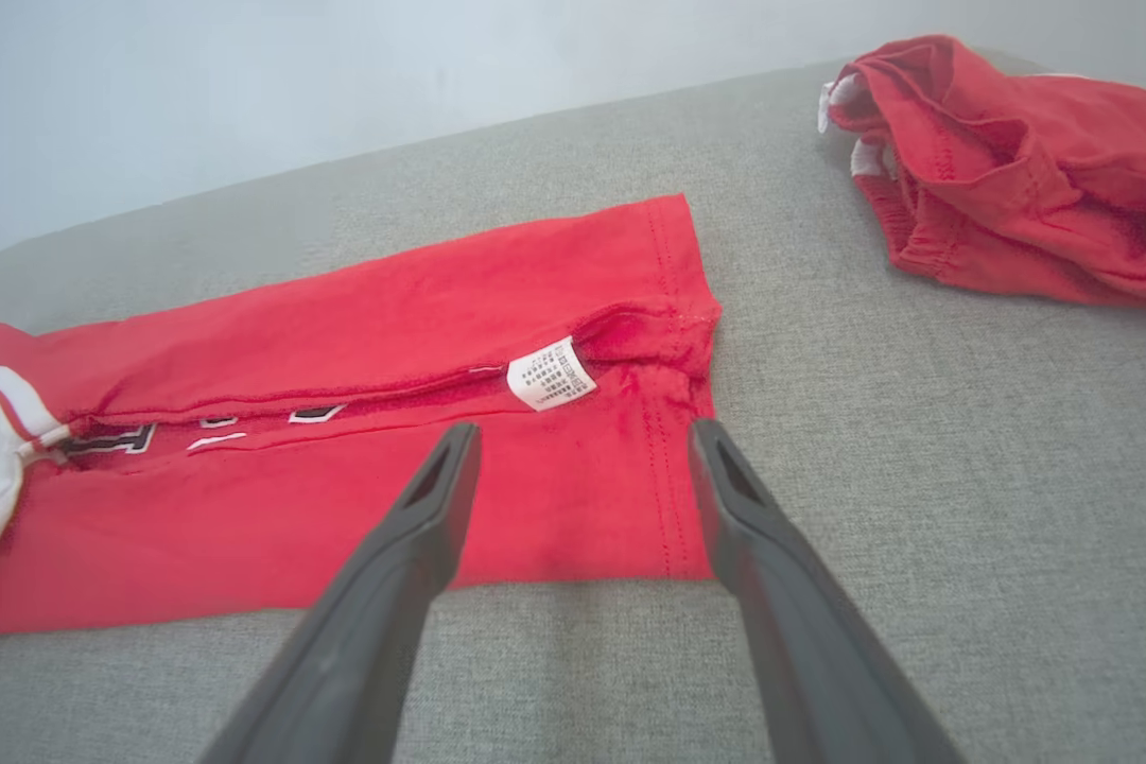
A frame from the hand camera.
Using the camera axes x right, y down, z forward, what are the x, y, z coordinates of the label in cm? (-1.8, -1.6, 17.8)
